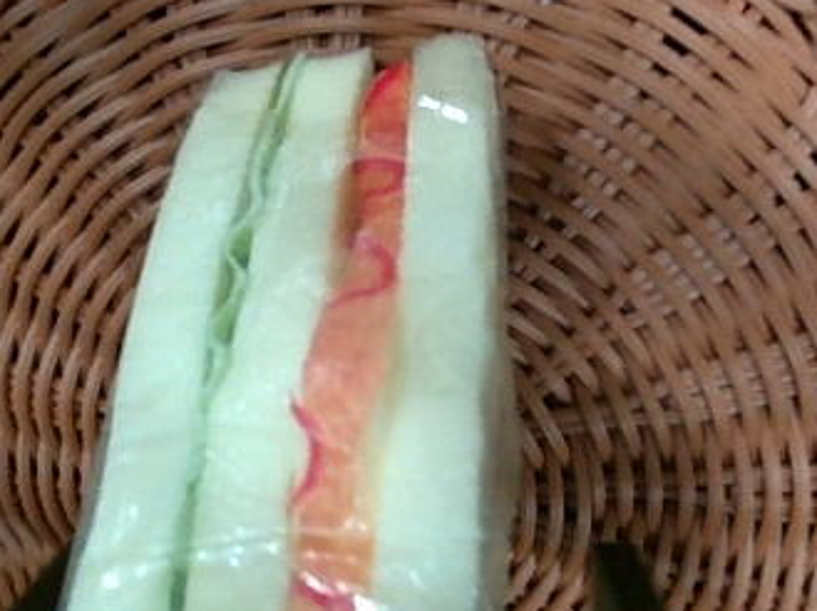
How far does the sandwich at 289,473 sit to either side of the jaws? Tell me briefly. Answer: 0.4 centimetres left or so.
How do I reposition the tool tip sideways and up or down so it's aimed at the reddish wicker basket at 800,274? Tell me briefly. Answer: Translate 7.5 centimetres right and 4.9 centimetres up.
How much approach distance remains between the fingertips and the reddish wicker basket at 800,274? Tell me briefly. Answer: That'd be 0.8 centimetres.
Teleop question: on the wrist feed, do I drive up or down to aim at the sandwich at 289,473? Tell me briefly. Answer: The gripper should go up.
